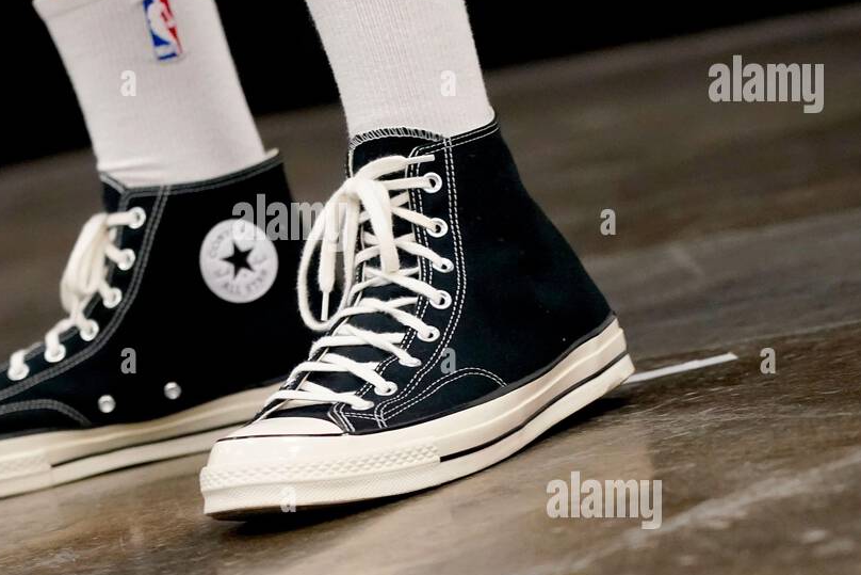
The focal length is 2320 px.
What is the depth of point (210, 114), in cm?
140.6
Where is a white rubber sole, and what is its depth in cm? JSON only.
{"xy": [22, 457], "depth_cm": 139.8}
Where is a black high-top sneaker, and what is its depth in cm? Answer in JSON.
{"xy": [110, 357], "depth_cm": 139.8}
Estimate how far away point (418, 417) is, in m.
1.20
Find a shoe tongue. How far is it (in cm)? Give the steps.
Position in the image: (382, 292)
Edge pixels: (323, 409), (401, 131)
Span in the image = √((401 − 323)² + (409 − 131)²) = 289 px
Physical span ≈ 15.5 cm
Depth = focal length × physical span / span in the image = 2320 × 15.5 / 289 = 124.4 cm
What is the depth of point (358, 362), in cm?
122.1
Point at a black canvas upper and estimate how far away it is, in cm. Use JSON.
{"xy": [150, 324], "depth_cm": 139.7}
